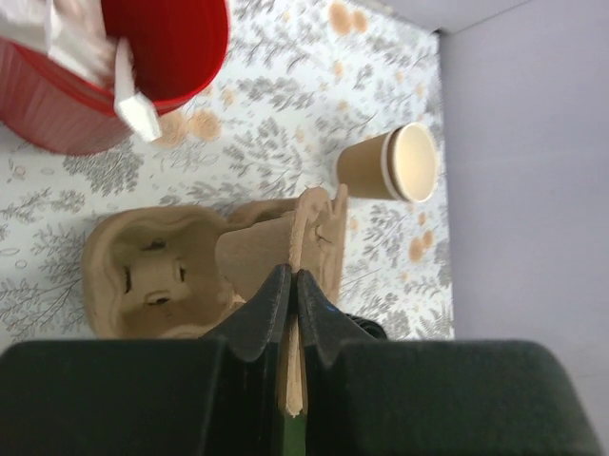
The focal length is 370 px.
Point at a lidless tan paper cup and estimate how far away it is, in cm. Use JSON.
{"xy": [392, 165], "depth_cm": 38.7}
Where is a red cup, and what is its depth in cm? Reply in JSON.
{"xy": [55, 109], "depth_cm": 19.1}
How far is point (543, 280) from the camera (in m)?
0.60
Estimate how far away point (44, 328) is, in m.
0.27
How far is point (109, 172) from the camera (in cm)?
30.2
